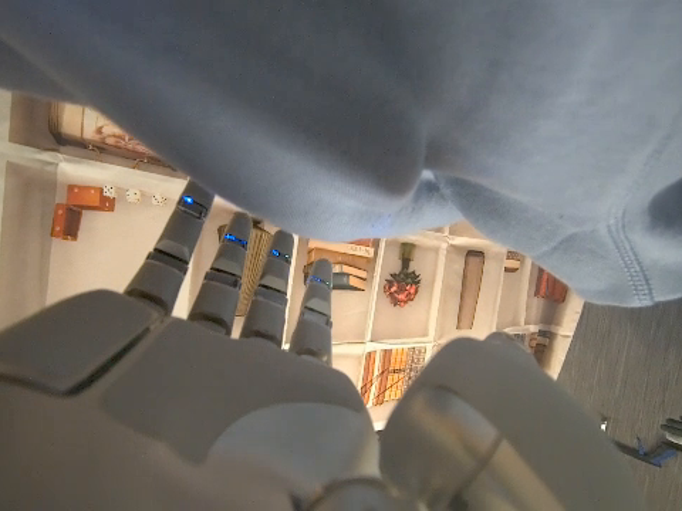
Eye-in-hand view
| pixel x=20, y=139/pixel x=547, y=284 closer to camera | pixel x=20, y=139 |
| camera-nearest of pixel x=641, y=400 and pixel x=404, y=244 | pixel x=404, y=244 |
| pixel x=336, y=361 camera depth | 21.2 inches |
| range to pixel x=554, y=310 | 41.2 inches |
| pixel x=111, y=266 distance to camera | 13.4 inches |
